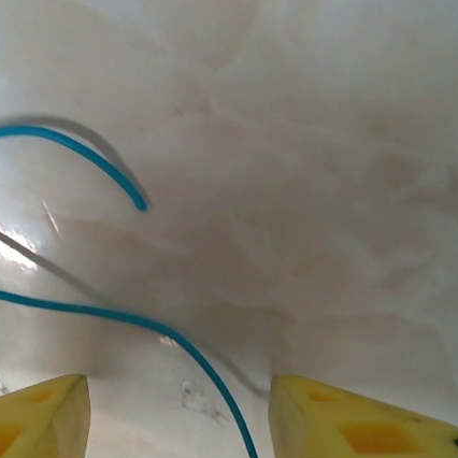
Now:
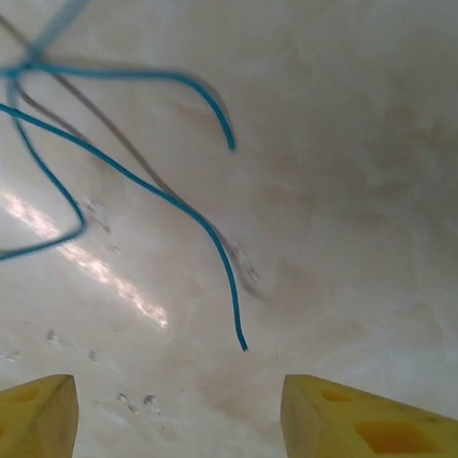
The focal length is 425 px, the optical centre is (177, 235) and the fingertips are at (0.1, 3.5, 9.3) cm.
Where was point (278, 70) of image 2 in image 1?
[186, 131]
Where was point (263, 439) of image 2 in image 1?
out of view
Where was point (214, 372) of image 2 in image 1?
out of view
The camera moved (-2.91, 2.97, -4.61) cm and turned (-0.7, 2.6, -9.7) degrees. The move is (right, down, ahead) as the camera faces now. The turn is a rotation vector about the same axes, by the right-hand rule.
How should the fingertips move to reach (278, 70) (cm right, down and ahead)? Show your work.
Same point in image 1: (186, 131)
Lens distortion: small
Corrected for the turn = (186, 131) rotated by (0.7, -2.6, 9.7) degrees = (185, 127)
Disparity in x = 185 - 278 = -93 px
Pixels from centre = 185 - 177 = 8 px
Depth = (focal length * move right - pixels from centre * move ahead) / disparity = (425 * (-2.91) - 8 * (-4.61)) / (-93) = (-1236.75 - (-36.88)) / (-93) = -1199.87 / (-93) = 12.9 cm
Right of the camera = (x - centre x) * depth / focal length = (278 - 177) * 12.9 / 425 = 3.1 cm
Down from the camera = (y - centre y) * depth / focal length = (70 - 235) * 12.9 / 425 = -5.0 cm
From the fingertips = (right, down, depth) - fingertips = (3.1, -5.0, 12.9) - (0.1, 3.5, 9.3) = (3.0, -8.5, 3.6) cm
Would the fingertips close on that exact spot? no
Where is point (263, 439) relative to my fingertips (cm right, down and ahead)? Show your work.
Same point in image 1: out of view, so can't triangulate
Estimated depth ≈ 17.2 cm
Right of the camera = (x - centre x) * depth / focal length = (263 - 177) * 17.2 / 425 = 3.5 cm
Down from the camera = (y - centre y) * depth / focal length = (439 - 235) * 17.2 / 425 = 8.3 cm
From the fingertips = (right, down, depth) - fingertips = (3.5, 8.3, 17.2) - (0.1, 3.5, 9.3) = (3.4, 4.8, 7.9) cm
Would the fingertips close on that exact spot? no
